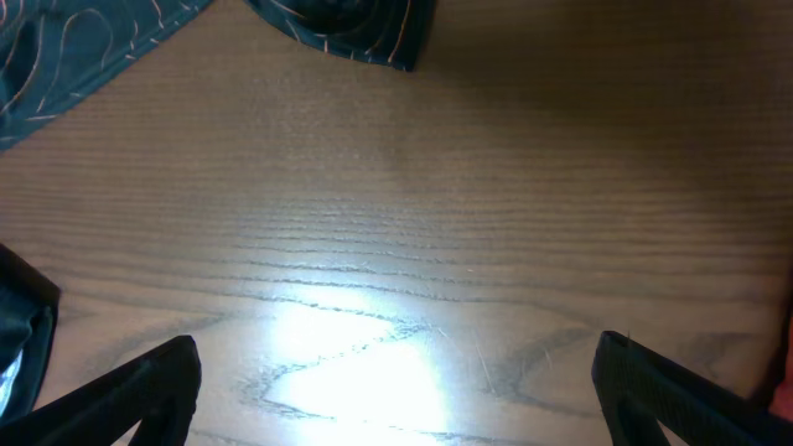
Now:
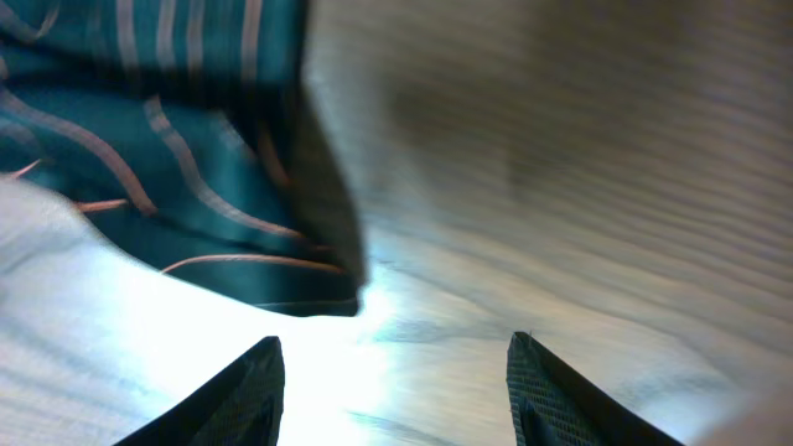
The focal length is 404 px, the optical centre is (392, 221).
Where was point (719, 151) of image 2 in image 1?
[492, 175]
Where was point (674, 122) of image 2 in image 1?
[454, 167]
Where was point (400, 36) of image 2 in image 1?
[276, 174]
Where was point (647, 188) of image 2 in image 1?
[457, 211]
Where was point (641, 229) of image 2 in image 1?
[466, 238]
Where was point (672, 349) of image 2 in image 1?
[535, 315]
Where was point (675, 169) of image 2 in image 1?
[469, 194]
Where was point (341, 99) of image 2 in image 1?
[256, 217]
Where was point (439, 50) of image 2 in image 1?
[298, 174]
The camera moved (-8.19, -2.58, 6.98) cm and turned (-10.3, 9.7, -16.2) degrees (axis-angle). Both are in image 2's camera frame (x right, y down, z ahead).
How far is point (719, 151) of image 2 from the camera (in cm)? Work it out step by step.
In image 1: (492, 175)
Lens distortion: small
Corrected for the turn = (492, 175) rotated by (10.3, -9.7, 16.2) degrees = (443, 123)
Shift in x = 443 - 719 = -276 px
Pixels from centre = 443 - 392 = 51 px
Depth = (focal length * move right - pixels from centre * move ahead) / shift = (404 * (-8.19) - 51 * 6.98) / (-276) = (-3308.76 - 355.98) / (-276) = -3664.74 / (-276) = 13.3 cm
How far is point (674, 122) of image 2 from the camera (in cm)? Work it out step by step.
In image 1: (454, 167)
Lens distortion: small
Corrected for the turn = (454, 167) rotated by (10.3, -9.7, 16.2) degrees = (410, 103)
Shift in x = 410 - 674 = -264 px
Pixels from centre = 410 - 392 = 18 px
Depth = (focal length * move right - pixels from centre * move ahead) / shift = (404 * (-8.19) - 18 * 6.98) / (-264) = (-3308.76 - 125.64) / (-264) = -3434.4 / (-264) = 13.0 cm
